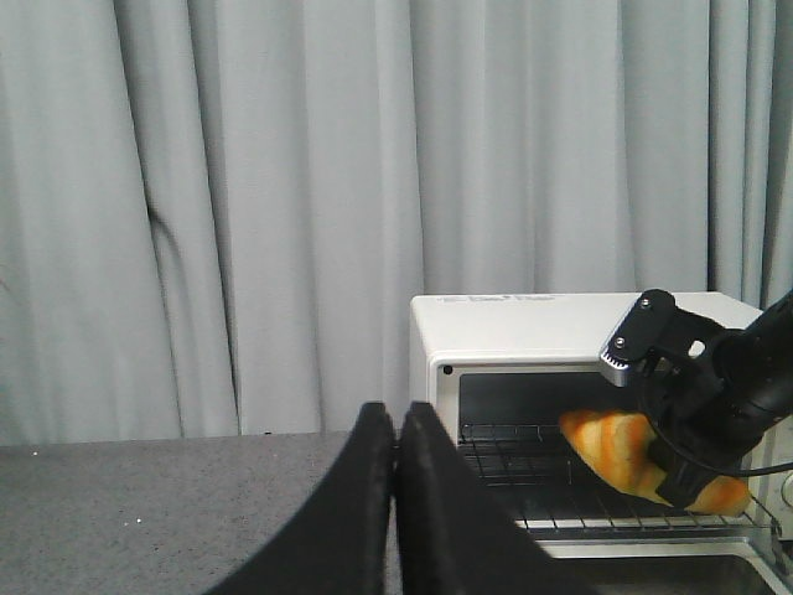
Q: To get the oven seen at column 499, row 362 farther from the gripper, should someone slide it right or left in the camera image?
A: Right.
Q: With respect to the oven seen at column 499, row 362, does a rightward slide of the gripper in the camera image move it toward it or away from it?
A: Toward it.
